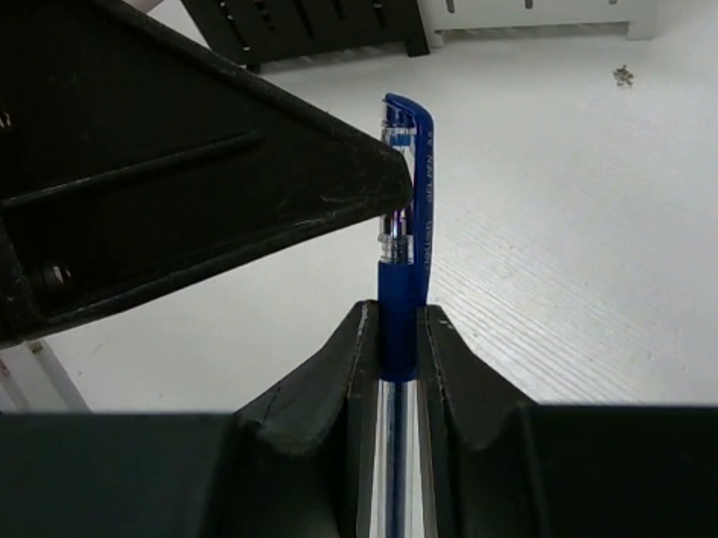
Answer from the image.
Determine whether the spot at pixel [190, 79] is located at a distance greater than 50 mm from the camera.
yes

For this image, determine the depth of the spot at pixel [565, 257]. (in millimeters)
approximately 376 mm

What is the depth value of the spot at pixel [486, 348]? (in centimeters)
approximately 36.3 cm

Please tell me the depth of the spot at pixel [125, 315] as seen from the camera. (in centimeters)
approximately 45.6 cm

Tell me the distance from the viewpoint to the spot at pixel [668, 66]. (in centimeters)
approximately 42.5 cm

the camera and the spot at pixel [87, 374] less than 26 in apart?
yes

